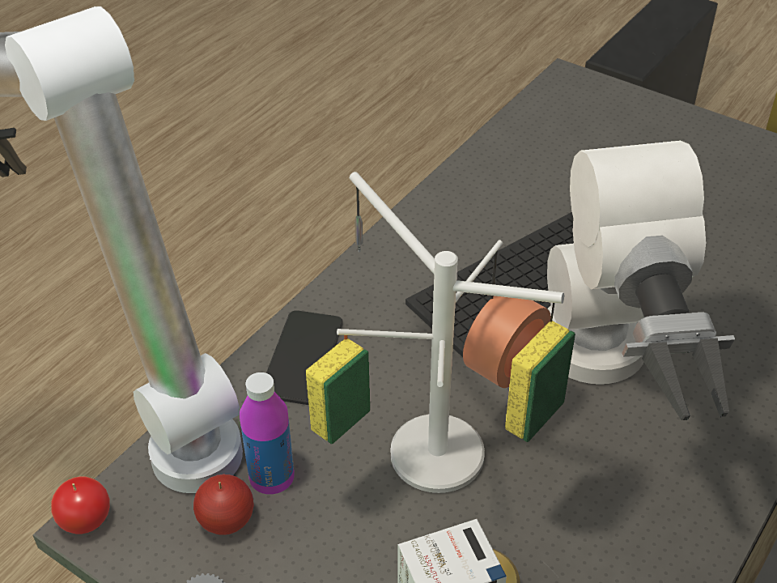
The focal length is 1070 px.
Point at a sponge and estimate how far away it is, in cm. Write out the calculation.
Position in the image: (539, 380)
Edge pixels: (528, 442), (547, 324)
Apparent span = sqrt((547 - 528)^2 + (442 - 324)^2) = 120 px
Real span: about 12.4 cm
Distance = focal length * real span / apparent span = 1070 * 12.4 / 120 = 110.6 cm
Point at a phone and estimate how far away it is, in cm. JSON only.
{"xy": [301, 351], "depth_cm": 140.1}
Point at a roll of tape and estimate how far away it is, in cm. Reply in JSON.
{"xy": [501, 335], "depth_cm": 117.4}
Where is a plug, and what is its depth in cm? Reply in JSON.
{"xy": [358, 231], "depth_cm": 123.0}
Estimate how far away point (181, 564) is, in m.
1.180
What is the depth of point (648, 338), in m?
1.100
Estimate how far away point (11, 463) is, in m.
2.113
